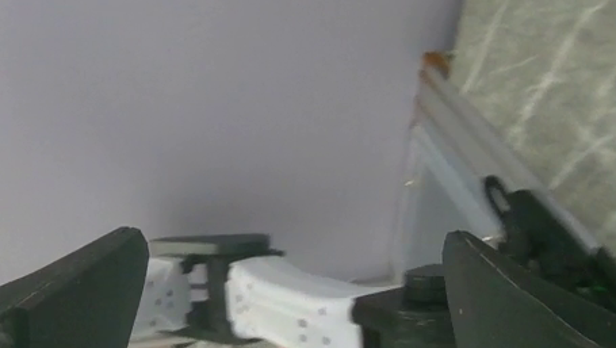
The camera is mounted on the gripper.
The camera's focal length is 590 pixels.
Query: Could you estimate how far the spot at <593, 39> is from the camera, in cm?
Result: 35.1 cm.
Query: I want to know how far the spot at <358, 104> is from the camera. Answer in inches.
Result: 23.5 in.
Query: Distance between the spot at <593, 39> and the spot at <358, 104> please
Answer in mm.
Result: 274 mm.
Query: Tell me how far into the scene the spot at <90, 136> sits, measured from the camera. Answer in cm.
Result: 55.3 cm.
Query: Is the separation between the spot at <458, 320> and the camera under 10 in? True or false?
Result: True.
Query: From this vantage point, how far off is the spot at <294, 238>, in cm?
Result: 67.7 cm.
